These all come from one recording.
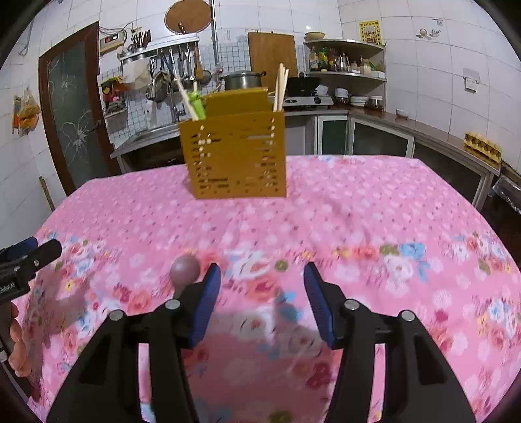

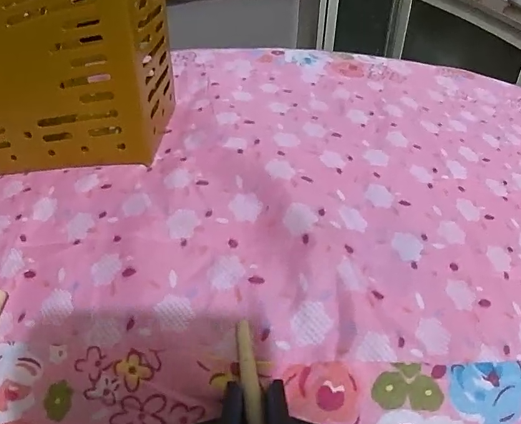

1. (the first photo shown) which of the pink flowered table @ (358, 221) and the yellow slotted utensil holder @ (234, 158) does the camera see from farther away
the yellow slotted utensil holder
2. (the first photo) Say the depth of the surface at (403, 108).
1213 mm
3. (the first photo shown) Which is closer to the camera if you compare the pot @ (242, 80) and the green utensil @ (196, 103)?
the green utensil
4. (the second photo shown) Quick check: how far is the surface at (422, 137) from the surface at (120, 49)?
187 mm
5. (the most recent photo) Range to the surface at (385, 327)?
135 mm
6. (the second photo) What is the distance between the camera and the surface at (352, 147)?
219 mm
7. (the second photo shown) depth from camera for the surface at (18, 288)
144 mm
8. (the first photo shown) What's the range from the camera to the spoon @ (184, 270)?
191 mm
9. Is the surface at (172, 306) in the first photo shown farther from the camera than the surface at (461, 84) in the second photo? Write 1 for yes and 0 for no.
0
